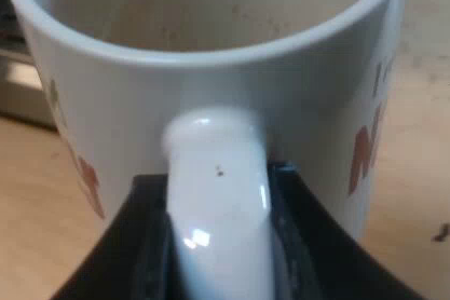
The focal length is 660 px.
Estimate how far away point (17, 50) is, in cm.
39.3
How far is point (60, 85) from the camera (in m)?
0.126
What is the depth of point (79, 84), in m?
0.120
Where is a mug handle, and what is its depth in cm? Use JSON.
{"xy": [217, 196], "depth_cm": 9.8}
